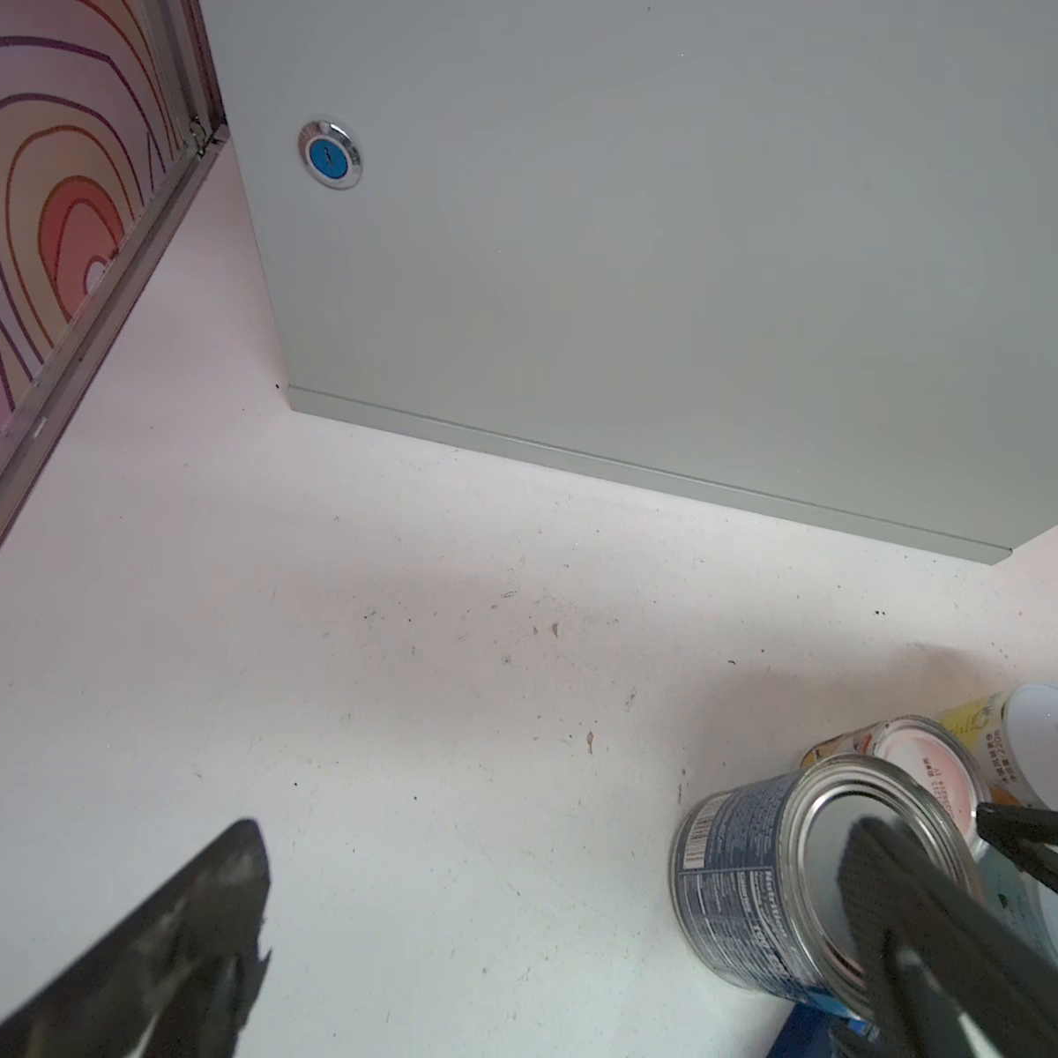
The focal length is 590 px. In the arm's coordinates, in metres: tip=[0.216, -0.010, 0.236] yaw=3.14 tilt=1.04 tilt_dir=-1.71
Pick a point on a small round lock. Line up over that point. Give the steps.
Small round lock: pixel (330, 152)
Going straight down, the gripper lands at: (442, 899)
Gap right in the picture ≈ -0.084 m
Gap up in the picture ≈ 0.250 m
Picture right, in the arm's axes = (cos(yaw), sin(yaw)) = (cos(3.14), sin(3.14)) = (-1.000, 0.002)
Picture up, in the arm's axes = (-sin(yaw), cos(yaw)) = (-0.002, -1.000)
Move = gap right × picture right + gap up × picture up = -0.084 × (-1.000, 0.002) + 0.250 × (-0.002, -1.000) = (0.084, -0.250) m
Goal = tip + move = (0.216, -0.010) + (0.084, -0.250) = (0.300, -0.260) m
Length of the move = √(0.084² + (-0.250)²) = 0.264 m
Lined up already (within 0.02 m)? 0.264 ≥ 0.02, so no
